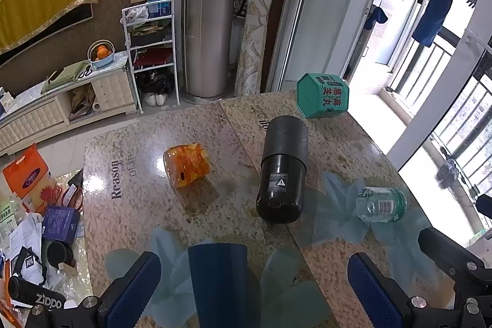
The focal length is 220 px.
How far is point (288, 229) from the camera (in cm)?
35.0
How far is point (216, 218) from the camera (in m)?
0.34
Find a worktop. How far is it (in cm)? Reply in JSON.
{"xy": [335, 265], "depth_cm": 32.7}
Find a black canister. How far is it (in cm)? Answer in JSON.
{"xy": [282, 170], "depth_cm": 32.0}
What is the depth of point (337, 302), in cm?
29.4
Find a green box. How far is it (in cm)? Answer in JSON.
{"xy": [323, 95], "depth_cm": 43.5}
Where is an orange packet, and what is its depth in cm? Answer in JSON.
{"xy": [188, 165], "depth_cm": 32.0}
